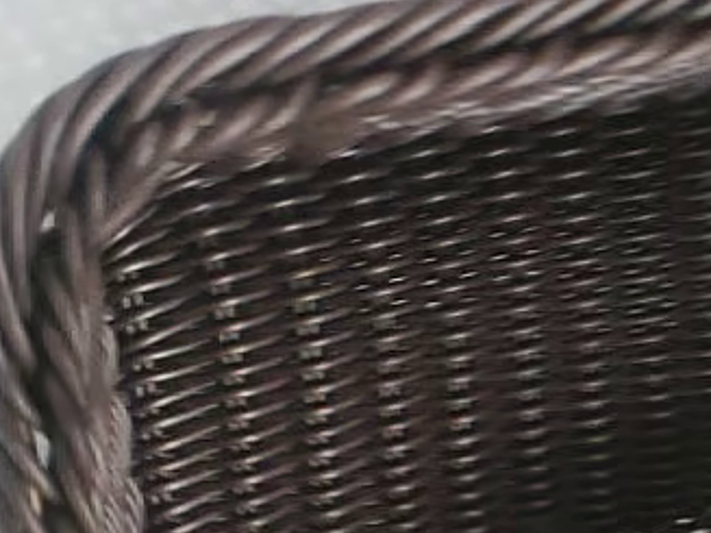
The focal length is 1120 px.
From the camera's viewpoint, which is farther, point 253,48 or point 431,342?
point 431,342

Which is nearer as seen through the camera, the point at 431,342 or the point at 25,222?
the point at 25,222

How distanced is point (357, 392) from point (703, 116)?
117 millimetres

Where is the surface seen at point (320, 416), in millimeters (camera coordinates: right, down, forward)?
(-8, 36, 270)

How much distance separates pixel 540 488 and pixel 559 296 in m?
0.052

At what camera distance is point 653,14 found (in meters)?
0.171

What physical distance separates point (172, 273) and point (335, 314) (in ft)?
0.136

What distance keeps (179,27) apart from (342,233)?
6.0 cm

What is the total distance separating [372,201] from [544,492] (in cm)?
9.6

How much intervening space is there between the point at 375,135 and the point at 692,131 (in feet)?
0.299

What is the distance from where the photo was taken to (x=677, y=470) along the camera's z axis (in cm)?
32.2

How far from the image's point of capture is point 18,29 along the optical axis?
0.233m

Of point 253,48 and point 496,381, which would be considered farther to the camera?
point 496,381

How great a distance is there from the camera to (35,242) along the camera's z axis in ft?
0.480

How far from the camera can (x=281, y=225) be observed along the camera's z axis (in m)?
0.258

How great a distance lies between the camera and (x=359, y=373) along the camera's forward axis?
27.2cm

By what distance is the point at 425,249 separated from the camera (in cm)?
27.5

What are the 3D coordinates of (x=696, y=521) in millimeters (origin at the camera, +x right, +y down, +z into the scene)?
(96, 72, 323)

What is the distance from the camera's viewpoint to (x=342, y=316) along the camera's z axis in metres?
0.267

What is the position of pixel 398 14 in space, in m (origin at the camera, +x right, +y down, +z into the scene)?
(0.006, -0.034, 0.156)

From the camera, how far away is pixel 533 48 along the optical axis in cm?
16.5
